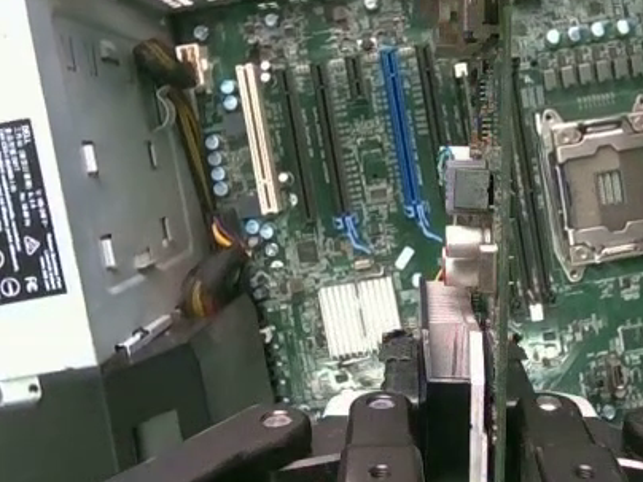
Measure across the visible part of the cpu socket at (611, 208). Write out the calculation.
Physical span ≈ 8.2 cm
Edge pixels: (595, 119), (621, 258)
Span in the image = √((621 - 595)² + (258 - 119)²) = 141 px
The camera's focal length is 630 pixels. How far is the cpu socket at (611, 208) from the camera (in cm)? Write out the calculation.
Depth = focal length · physical span / span in the image = 630 · 8.2 / 141 = 36.6 cm
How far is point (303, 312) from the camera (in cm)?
36.8
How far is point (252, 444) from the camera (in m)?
0.093
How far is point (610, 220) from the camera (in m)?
0.365
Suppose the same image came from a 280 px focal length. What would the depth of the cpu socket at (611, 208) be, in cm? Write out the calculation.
Depth = focal length · physical span / span in the image = 280 · 8.2 / 141 = 16.3 cm
